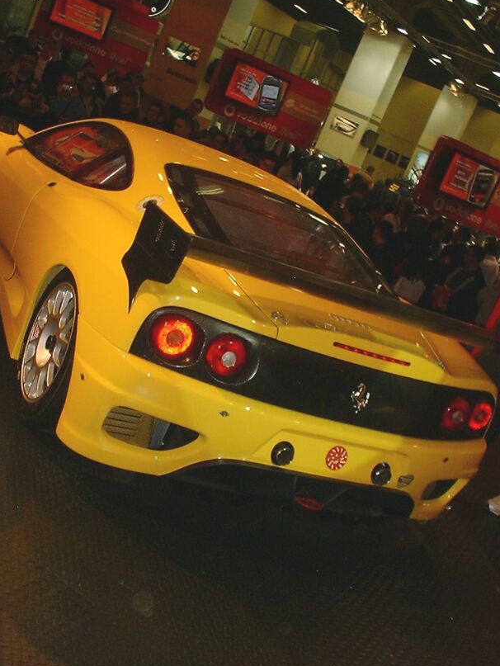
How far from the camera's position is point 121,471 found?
310 centimetres

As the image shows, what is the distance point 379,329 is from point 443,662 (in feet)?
4.12

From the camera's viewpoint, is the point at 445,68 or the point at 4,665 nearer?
the point at 4,665

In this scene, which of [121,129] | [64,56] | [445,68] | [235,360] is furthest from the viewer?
[445,68]

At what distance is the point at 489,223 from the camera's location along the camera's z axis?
1832cm

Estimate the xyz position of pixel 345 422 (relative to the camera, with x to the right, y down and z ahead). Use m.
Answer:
(0.35, 0.33, 3.18)

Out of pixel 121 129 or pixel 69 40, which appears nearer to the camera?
pixel 121 129

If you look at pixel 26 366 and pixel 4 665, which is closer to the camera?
pixel 4 665

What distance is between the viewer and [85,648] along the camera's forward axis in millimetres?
2483

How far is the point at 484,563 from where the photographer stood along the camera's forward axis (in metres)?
4.26

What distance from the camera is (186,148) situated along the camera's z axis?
4368 millimetres

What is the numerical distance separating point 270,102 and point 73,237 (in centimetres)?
1078

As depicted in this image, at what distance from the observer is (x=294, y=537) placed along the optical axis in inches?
147

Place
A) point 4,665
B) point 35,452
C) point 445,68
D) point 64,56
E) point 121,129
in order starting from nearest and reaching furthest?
point 4,665 < point 35,452 < point 121,129 < point 64,56 < point 445,68

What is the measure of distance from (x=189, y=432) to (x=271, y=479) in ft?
1.15

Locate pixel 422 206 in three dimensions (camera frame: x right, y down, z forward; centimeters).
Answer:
(345, -252, 1740)

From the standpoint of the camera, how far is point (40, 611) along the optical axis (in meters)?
2.58

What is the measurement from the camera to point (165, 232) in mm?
2811

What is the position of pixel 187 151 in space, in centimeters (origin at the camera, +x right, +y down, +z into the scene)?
(-31, -90, 429)

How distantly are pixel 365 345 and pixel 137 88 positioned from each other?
8.40 metres

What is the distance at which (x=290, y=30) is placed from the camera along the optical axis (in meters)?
32.4

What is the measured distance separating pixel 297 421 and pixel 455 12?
2121 cm

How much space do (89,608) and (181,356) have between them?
86cm
